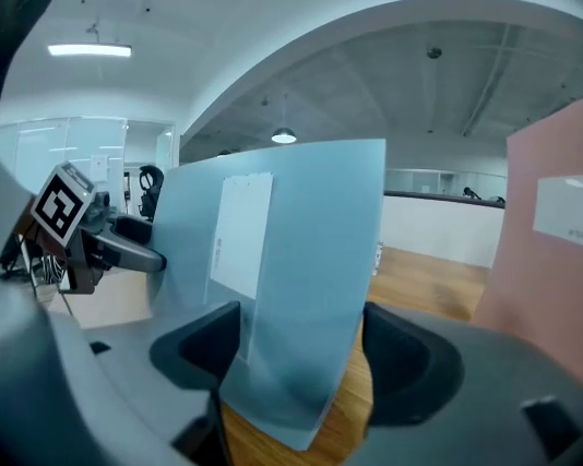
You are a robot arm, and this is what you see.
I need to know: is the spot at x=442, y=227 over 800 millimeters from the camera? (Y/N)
N.
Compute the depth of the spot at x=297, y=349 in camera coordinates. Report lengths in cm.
About 8.3 centimeters.
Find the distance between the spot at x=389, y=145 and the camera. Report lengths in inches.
About 180.8 inches.
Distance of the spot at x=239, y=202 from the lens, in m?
About 0.110 meters.
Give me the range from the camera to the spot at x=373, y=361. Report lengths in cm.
About 6.5 centimeters.
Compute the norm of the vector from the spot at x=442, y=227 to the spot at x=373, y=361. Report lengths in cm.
About 67.8 centimeters.
